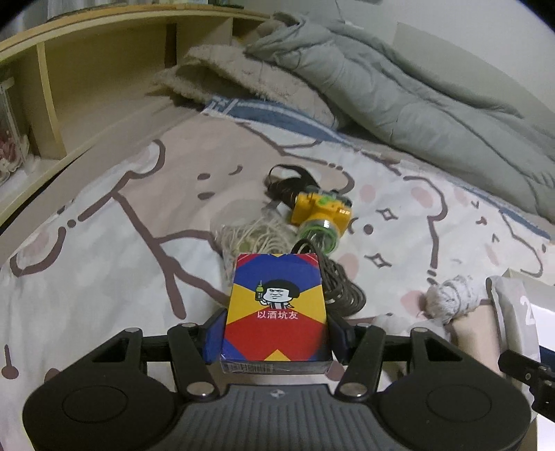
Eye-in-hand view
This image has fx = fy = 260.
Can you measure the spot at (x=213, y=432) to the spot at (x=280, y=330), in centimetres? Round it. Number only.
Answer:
9
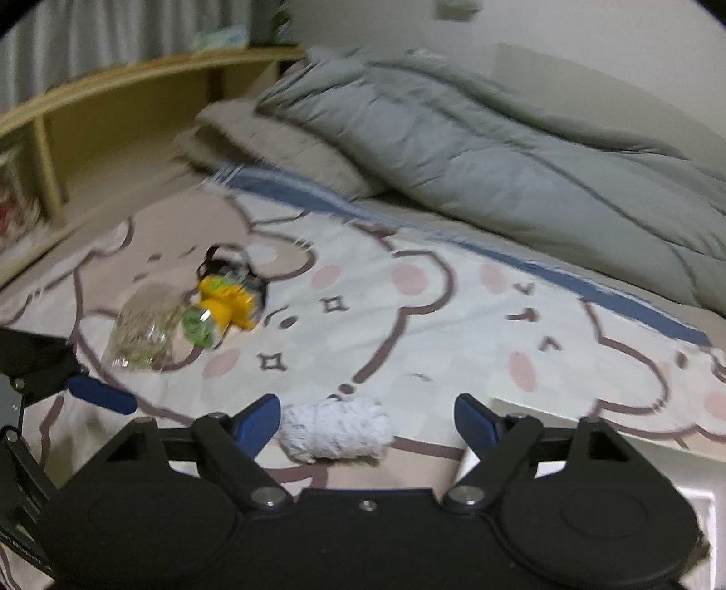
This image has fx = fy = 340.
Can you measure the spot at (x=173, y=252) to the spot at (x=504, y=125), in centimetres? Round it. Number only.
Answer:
69
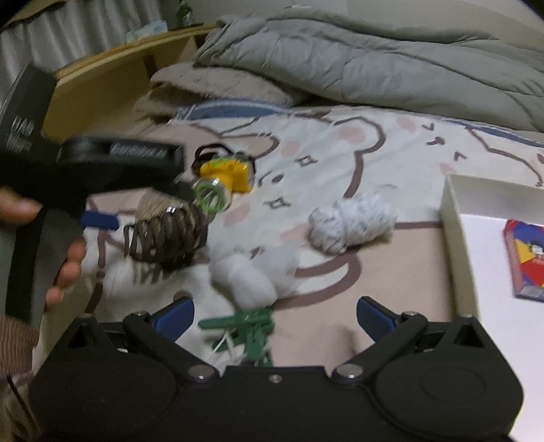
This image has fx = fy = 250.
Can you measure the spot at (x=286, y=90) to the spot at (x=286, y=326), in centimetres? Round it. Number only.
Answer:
62
